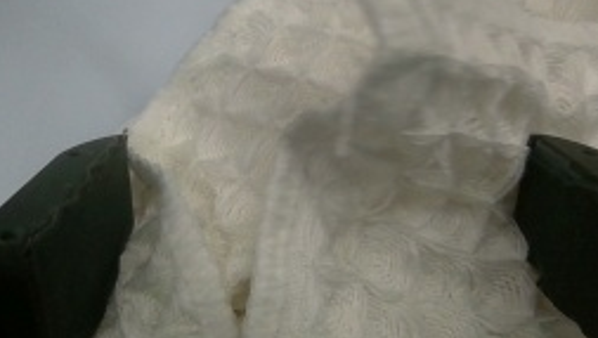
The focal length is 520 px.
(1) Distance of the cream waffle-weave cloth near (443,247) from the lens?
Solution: Roughly 3.8 inches.
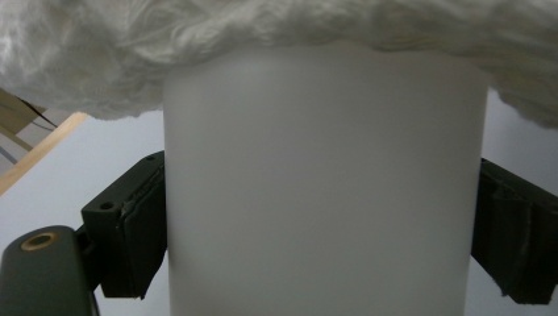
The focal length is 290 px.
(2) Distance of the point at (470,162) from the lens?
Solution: Roughly 2.6 inches.
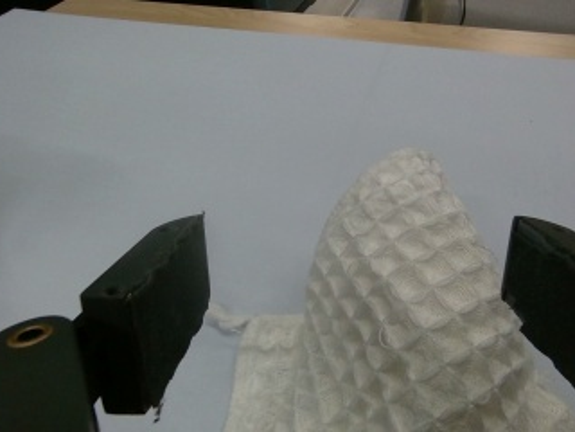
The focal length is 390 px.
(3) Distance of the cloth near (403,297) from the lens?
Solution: Roughly 4.9 inches.
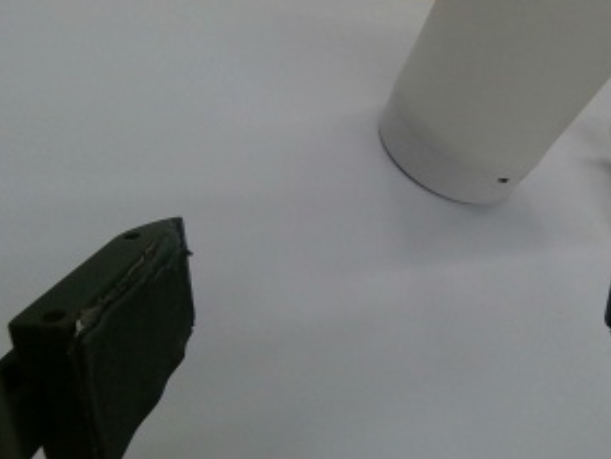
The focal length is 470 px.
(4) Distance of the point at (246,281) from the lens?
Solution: Roughly 7.0 inches.
